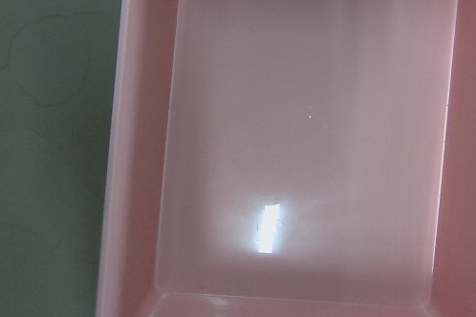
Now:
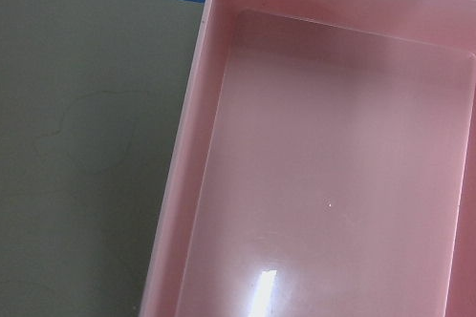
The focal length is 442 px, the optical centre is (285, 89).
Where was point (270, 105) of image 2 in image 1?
[236, 15]
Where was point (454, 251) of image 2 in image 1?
[445, 152]
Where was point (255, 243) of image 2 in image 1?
[235, 163]
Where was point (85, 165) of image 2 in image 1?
[43, 98]
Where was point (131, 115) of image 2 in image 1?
[84, 39]
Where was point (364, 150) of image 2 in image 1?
[343, 55]
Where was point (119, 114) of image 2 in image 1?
[72, 39]
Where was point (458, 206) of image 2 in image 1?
[447, 106]
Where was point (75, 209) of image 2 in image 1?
[39, 145]
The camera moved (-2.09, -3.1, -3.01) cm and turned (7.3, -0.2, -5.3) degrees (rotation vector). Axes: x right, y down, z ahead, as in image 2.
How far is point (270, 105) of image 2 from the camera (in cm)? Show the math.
In image 1: (236, 15)
Lens distortion: small
With the camera's turn undone = (236, 15) rotated by (-7.3, 0.2, 5.3) degrees = (243, 68)
Shift in y = 68 − 105 = -37 px
Pixels from centre = 68 − 89 = -21 px
Depth = (focal length × move down − pixels from centre × move ahead) ÷ shift = (442 × (-3.1) − (-21) × (-3.01)) ÷ (-37) = (-1370.2 − 63.21) ÷ (-37) = -1433.41 ÷ (-37) = 38.7 cm
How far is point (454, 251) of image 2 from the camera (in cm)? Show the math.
In image 1: (445, 152)
Lens distortion: small
With the camera's turn undone = (445, 152) rotated by (-7.3, 0.2, 5.3) degrees = (442, 226)
Shift in y = 226 − 251 = -25 px
Pixels from centre = 226 − 89 = 137 px
Depth = (focal length × move down − pixels from centre × move ahead) ÷ shift = (442 × (-3.1) − 137 × (-3.01)) ÷ (-25) = (-1370.2 − (-412.37)) ÷ (-25) = -957.83 ÷ (-25) = 38.3 cm
